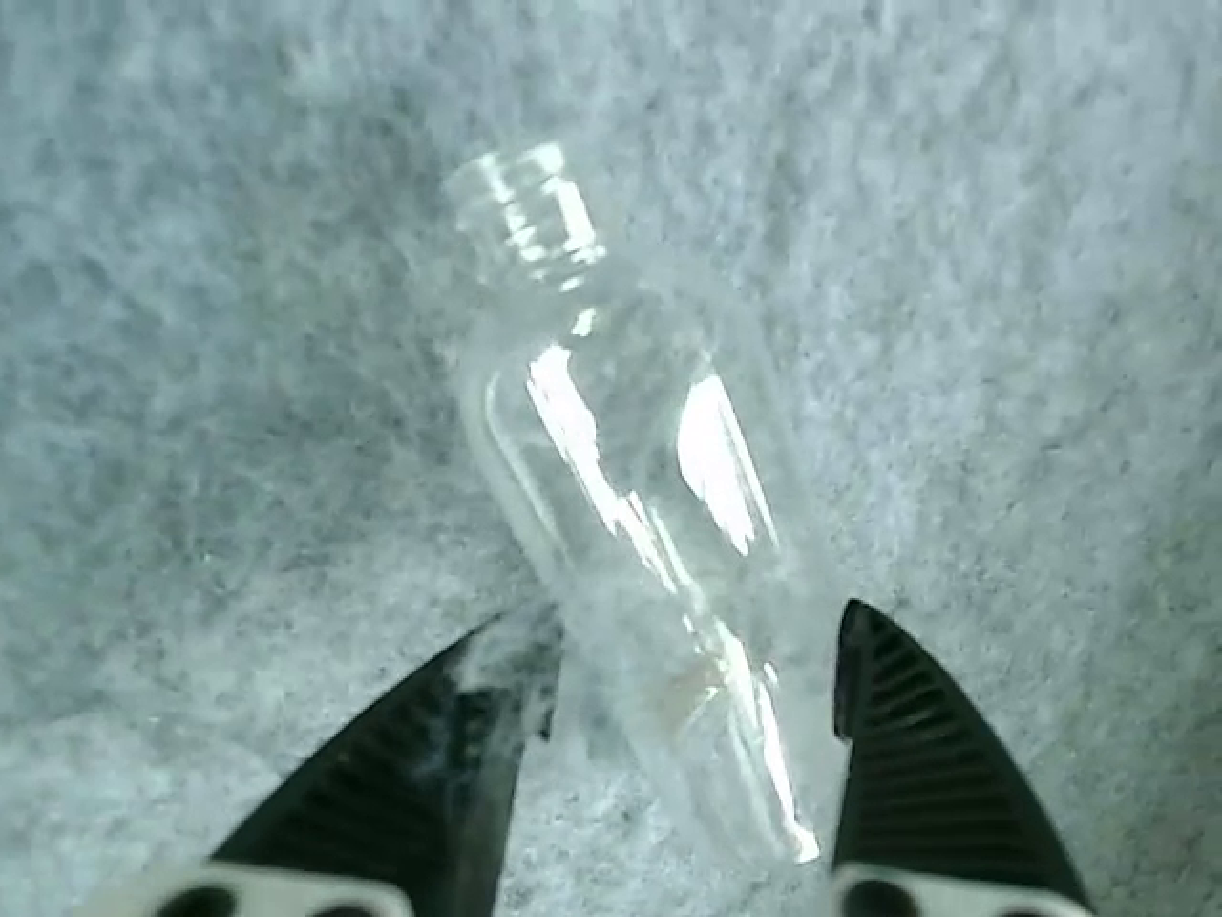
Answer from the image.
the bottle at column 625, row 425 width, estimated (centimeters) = 5.0
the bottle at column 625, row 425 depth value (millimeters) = 131
